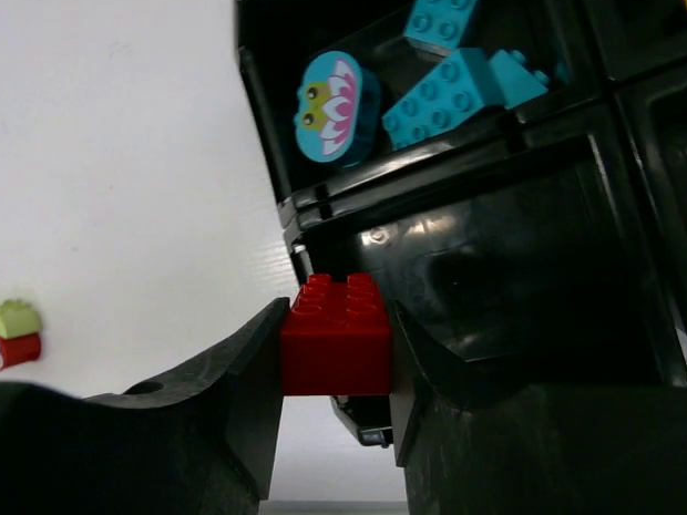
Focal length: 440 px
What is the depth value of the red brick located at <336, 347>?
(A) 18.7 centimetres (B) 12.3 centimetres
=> (B) 12.3 centimetres
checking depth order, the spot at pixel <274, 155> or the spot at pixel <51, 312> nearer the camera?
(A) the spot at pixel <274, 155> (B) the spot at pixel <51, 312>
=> (A) the spot at pixel <274, 155>
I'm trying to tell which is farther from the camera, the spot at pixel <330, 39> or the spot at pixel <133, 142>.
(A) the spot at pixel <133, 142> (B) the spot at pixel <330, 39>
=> (A) the spot at pixel <133, 142>
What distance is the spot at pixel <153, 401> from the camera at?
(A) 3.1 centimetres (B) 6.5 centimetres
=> (B) 6.5 centimetres
